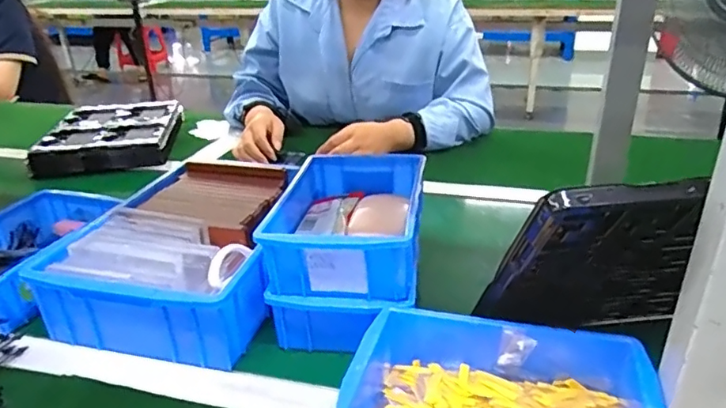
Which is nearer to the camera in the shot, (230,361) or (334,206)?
(230,361)

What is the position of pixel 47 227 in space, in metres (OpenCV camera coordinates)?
(-0.401, 0.030, 0.696)

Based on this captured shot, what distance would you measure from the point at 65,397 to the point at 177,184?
0.283 m

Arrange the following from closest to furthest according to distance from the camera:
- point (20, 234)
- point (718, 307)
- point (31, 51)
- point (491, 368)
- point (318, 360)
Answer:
point (718, 307) → point (491, 368) → point (318, 360) → point (20, 234) → point (31, 51)

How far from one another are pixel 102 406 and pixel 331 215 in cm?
25.7

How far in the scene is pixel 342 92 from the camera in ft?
3.518

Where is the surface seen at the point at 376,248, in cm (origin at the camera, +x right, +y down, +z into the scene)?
(1.1, 3.6, 44.0)

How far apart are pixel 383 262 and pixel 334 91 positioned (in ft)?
2.254

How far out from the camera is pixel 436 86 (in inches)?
40.62

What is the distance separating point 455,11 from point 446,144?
264 mm

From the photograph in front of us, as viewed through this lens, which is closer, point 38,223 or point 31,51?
point 38,223

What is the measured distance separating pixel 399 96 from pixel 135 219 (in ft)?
1.957

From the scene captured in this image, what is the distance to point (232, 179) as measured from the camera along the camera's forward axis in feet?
2.222

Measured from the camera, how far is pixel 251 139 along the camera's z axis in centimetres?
90.7

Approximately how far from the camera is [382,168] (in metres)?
0.616

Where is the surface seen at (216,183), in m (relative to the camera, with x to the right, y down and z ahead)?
(-0.179, -0.026, 0.671)

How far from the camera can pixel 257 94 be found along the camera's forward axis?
1.136 m

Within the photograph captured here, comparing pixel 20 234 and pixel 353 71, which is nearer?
pixel 20 234

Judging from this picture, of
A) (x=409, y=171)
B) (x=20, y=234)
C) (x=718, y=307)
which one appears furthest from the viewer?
(x=20, y=234)

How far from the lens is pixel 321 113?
109.2cm

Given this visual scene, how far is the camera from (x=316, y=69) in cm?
107.7

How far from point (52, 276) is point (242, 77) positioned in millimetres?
732

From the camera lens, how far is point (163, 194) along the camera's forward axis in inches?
25.57
